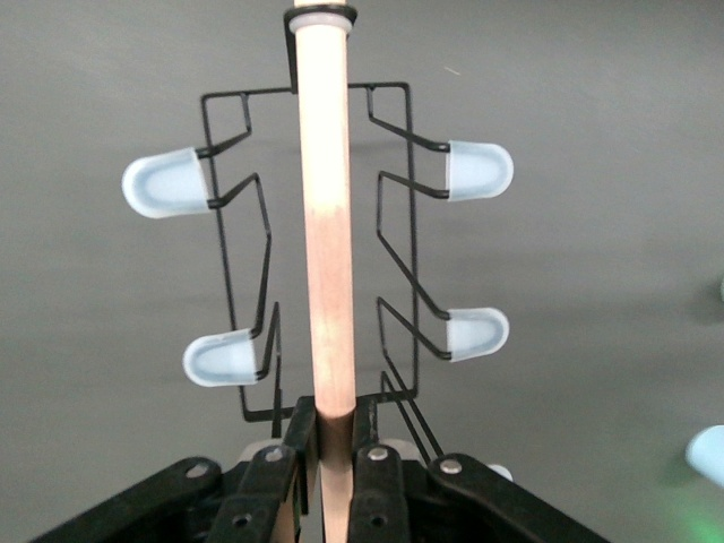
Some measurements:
Q1. Give me the range from the camera to the point at [683, 192]. Use millimetres. Digits only.
A1. 495

Q2. So how far away from us is the point at [423, 34] in this picture, in millimetres? Digits only.
A2. 419

Q3. What's the straight distance from the point at [169, 94] over to the point at [328, 175], in millimetres? Digits only.
A3. 363

Q4. Measure the straight-line distance from the point at [74, 289] to the point at [683, 192]. Use millimetres. Digits only.
A4. 675

Q5. How much deeper does the point at [529, 353] sit in the image than the point at [328, 175], in millimetres? Digits only.
A5. 405

Q6. what's the real distance the point at [423, 34] to the point at [529, 353]
Use millimetres. Digits only.
A6. 373

Q7. Find out if the point at [74, 102] is farther than 700 millimeters from the camera
Write 1 for yes and 0 for no.
A7. 0

